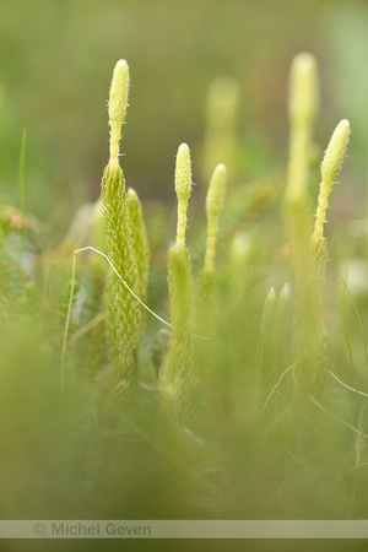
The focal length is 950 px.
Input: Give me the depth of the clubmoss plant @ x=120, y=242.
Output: 0.300 m
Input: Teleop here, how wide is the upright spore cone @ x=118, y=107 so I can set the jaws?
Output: 0.005 m
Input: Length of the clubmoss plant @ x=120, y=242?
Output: 0.101 m
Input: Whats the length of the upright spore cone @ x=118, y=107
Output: 0.033 m
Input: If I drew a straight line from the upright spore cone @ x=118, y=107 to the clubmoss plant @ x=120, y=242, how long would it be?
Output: 0.042 m
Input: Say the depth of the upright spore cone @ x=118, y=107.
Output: 0.297 m
